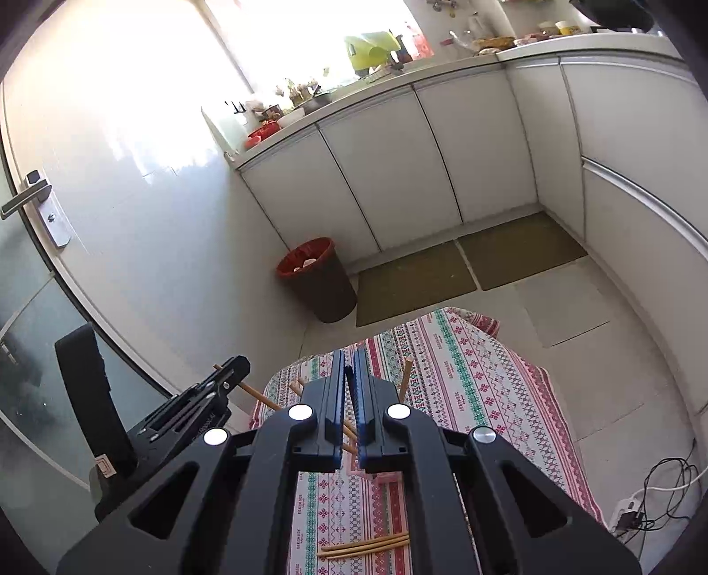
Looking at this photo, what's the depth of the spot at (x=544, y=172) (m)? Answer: The depth is 0.80 metres.
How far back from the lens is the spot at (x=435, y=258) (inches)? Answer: I'd say 46 inches.
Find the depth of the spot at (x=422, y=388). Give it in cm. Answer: Close to 46 centimetres.
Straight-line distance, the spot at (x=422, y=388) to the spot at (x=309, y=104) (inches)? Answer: Approximately 52 inches.
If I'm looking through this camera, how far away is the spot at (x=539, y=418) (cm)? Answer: It's roughly 31 centimetres from the lens.
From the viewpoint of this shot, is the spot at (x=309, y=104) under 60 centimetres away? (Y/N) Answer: N.
